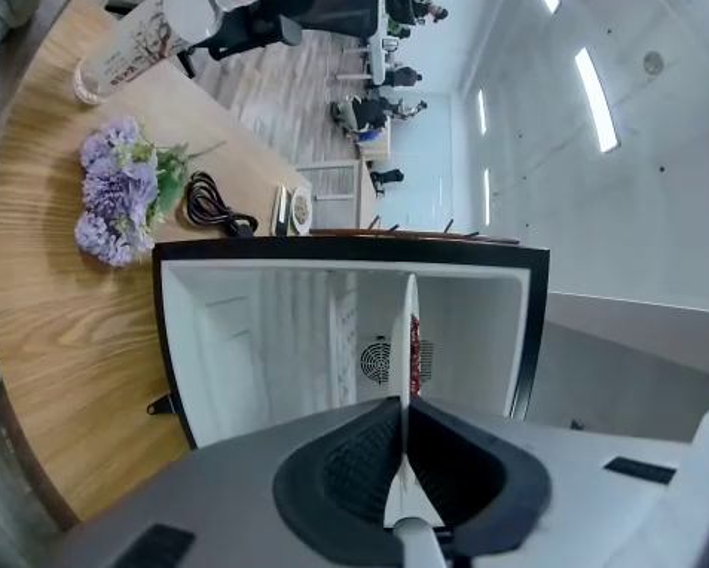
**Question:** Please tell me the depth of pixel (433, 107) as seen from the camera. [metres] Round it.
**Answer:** 4.25 metres

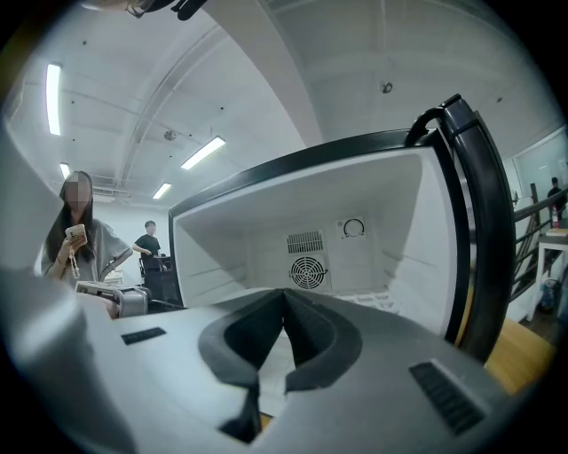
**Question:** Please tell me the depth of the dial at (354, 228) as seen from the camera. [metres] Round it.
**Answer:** 0.28 metres

